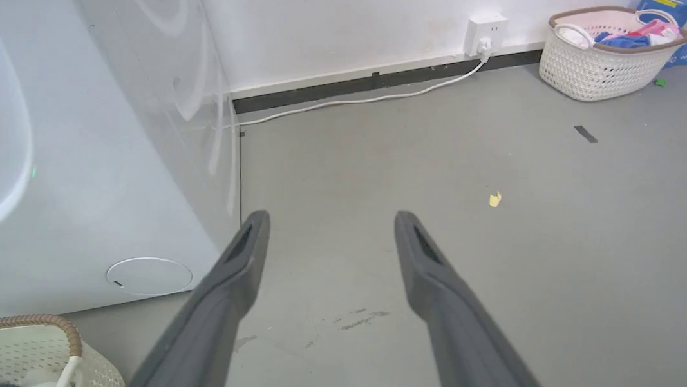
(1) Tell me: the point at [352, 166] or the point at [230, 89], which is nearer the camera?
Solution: The point at [352, 166].
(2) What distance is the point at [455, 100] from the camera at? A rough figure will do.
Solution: 86 cm.
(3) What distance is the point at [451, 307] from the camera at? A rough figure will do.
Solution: 8 cm.
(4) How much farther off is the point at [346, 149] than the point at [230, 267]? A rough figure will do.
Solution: 66 cm.
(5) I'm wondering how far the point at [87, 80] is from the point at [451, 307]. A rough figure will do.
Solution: 30 cm.
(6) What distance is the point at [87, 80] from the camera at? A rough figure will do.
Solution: 23 cm.
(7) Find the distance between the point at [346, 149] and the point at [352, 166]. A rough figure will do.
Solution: 6 cm.
